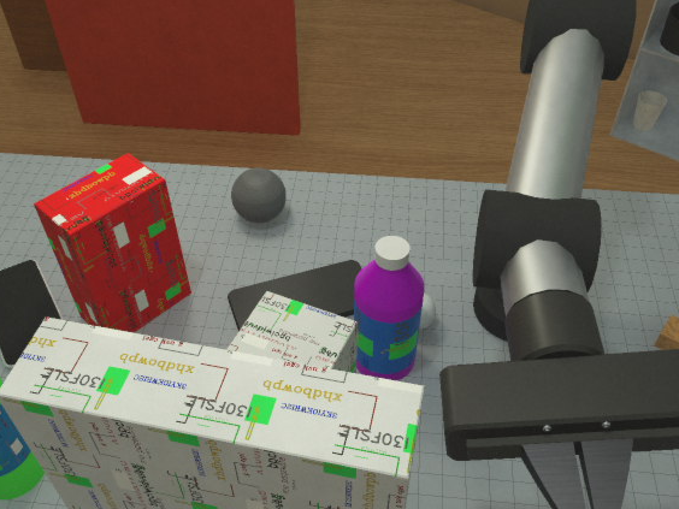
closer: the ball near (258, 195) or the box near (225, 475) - The box.
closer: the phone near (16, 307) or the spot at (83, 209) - The spot at (83, 209).
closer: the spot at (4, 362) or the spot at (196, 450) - The spot at (196, 450).
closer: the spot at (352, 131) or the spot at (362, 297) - The spot at (362, 297).
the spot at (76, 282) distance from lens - 70 centimetres.
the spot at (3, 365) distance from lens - 73 centimetres.
